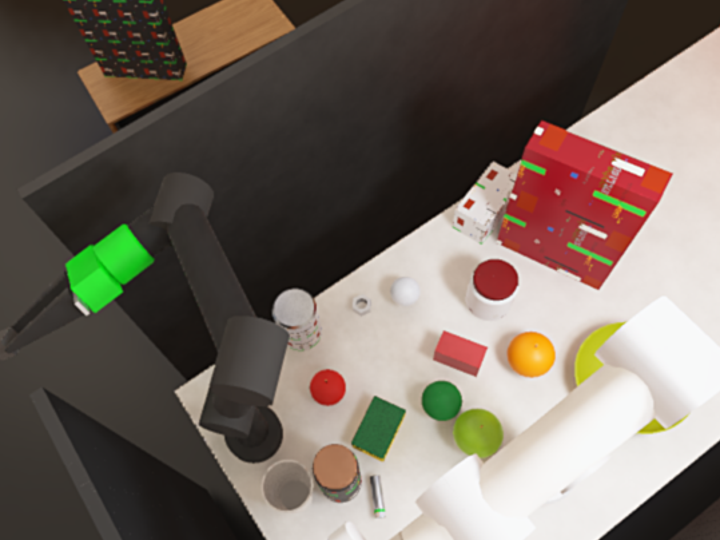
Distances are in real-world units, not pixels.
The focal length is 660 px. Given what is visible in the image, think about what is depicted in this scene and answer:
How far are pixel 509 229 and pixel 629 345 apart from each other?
597 mm

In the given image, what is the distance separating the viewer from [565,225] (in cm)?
108.9

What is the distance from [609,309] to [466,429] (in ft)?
1.181

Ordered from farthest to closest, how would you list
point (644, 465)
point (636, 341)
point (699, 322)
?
point (699, 322)
point (644, 465)
point (636, 341)

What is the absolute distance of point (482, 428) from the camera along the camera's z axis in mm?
1014

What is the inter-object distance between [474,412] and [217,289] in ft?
1.595

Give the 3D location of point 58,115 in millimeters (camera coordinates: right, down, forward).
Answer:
(-1081, -551, 2335)

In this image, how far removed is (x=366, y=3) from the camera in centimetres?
110.5

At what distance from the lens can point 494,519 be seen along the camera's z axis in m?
0.629

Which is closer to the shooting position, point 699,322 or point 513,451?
point 513,451

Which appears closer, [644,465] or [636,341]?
[636,341]

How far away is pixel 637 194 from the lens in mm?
947

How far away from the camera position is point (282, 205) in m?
1.388

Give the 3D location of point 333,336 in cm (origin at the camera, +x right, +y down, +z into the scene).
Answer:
(-4.8, 11.9, 117.0)

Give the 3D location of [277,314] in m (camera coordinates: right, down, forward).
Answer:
(-0.136, 0.074, 1.073)

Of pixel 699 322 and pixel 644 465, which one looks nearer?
pixel 644 465

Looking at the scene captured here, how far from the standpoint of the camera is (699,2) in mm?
2443

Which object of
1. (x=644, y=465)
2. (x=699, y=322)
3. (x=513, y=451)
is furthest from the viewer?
(x=699, y=322)

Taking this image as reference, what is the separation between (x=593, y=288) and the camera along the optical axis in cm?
119.2

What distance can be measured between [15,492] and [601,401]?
1.691 meters

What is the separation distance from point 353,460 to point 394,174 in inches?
32.96

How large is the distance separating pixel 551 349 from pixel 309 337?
0.397 meters

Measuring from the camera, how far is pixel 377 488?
102.9cm
